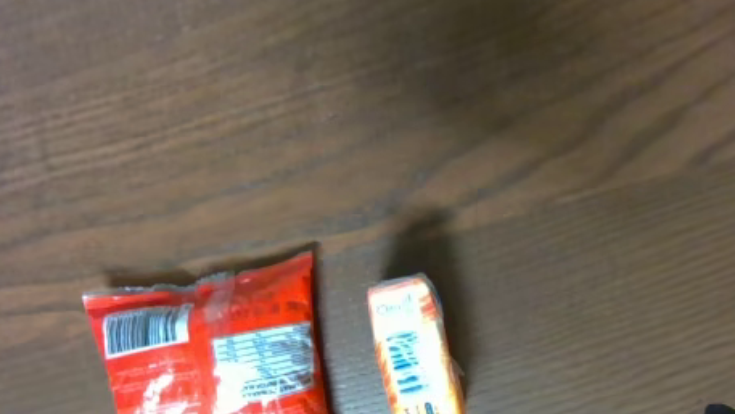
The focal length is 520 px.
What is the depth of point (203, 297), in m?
0.246
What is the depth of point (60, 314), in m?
0.266
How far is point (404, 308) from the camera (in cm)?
20.7
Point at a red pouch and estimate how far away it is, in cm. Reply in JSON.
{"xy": [206, 343], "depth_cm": 23.2}
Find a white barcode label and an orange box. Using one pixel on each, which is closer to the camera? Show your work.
White barcode label: at (142, 329), depth: about 23.5 cm
Orange box: at (414, 358), depth: about 20.8 cm
Compare the depths: 20.8 < 23.5
Answer: orange box
